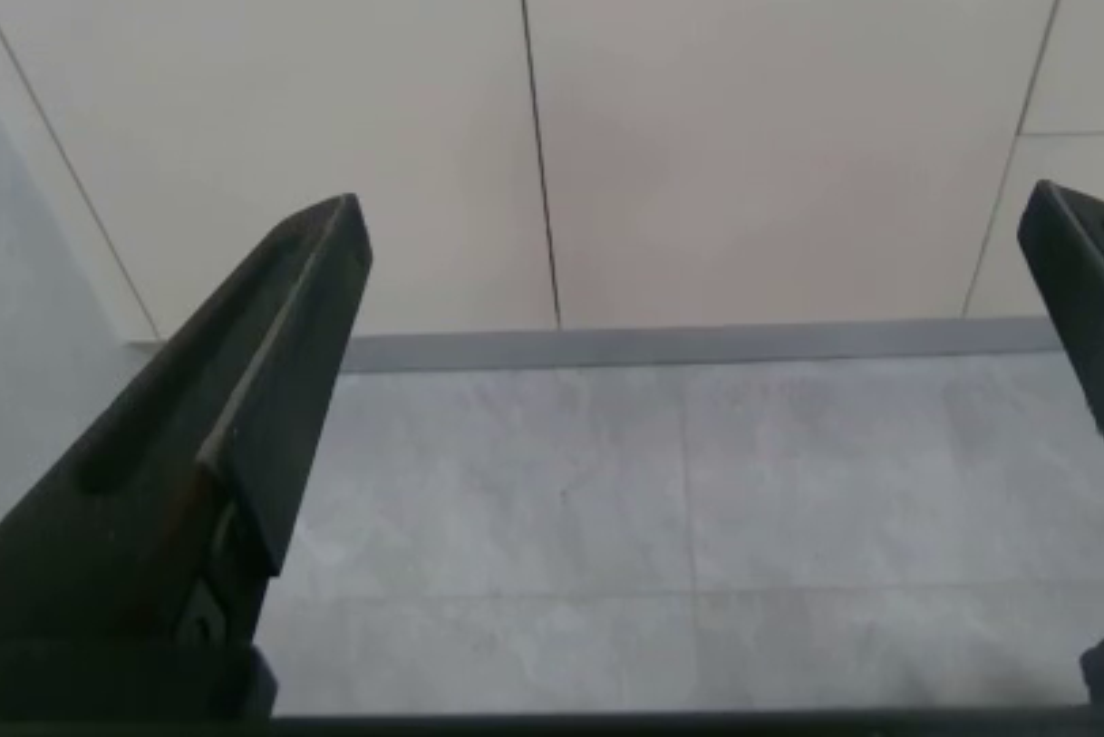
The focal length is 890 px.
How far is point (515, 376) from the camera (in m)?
1.003
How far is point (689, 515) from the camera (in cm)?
86.8
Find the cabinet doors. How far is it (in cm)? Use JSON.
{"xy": [542, 4], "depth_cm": 66.8}
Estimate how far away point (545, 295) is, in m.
0.870
